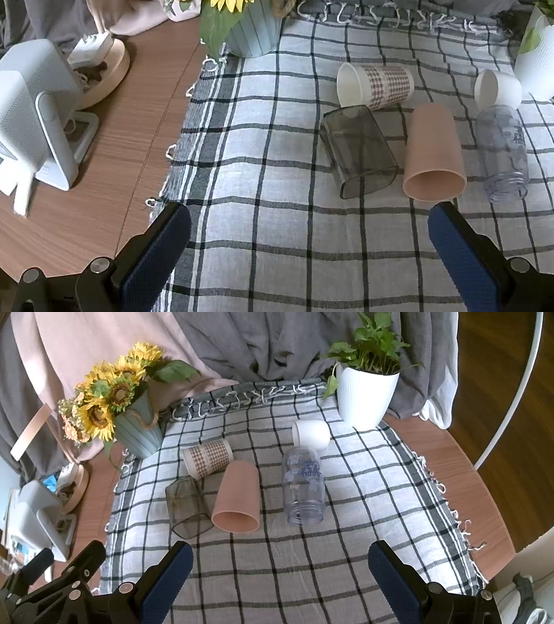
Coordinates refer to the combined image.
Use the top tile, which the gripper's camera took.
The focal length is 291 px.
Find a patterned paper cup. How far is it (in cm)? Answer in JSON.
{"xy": [374, 86], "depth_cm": 35.7}
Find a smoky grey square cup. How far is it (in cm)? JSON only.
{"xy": [358, 150], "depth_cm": 30.3}
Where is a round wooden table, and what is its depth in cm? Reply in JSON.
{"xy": [123, 141], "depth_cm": 37.4}
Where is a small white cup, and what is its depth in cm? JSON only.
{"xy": [498, 88], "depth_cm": 35.9}
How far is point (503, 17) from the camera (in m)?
0.498
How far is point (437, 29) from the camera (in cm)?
52.6
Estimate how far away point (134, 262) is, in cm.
6.6
